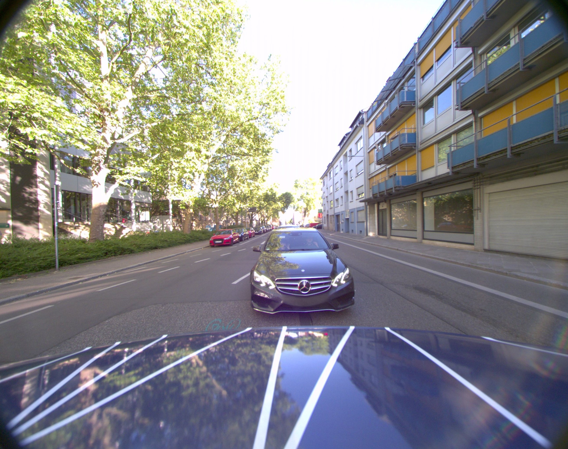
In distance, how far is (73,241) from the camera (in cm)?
962

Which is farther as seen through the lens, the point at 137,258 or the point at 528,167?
the point at 137,258

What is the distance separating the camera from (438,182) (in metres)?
10.4

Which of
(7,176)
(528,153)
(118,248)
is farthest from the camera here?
(7,176)

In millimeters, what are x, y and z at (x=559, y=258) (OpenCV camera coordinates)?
(8868, 1022, 6449)

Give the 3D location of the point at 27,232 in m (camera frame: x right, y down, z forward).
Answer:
(-16.59, 0.34, 12.86)

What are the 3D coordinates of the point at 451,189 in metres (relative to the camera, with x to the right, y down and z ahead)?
(8.78, -1.98, 10.51)

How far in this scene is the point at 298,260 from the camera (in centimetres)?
420

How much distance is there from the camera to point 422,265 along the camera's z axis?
26.4 feet

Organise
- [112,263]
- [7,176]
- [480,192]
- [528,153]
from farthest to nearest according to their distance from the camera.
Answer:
[7,176], [112,263], [480,192], [528,153]

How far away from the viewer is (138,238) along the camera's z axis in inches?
529

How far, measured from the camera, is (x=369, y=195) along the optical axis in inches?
819

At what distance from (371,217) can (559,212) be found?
14462mm

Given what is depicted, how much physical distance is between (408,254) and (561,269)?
4.79m

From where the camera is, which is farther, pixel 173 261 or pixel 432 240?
pixel 432 240

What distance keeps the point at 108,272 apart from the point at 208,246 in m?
9.24

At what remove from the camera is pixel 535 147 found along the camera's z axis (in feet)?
19.1

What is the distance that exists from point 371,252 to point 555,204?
6.75 metres

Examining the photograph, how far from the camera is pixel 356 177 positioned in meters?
24.5

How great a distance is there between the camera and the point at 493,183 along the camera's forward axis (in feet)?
27.5

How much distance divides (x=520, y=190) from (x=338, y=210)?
88.0ft

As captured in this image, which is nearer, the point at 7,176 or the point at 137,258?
the point at 137,258

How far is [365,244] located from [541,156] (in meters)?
10.3
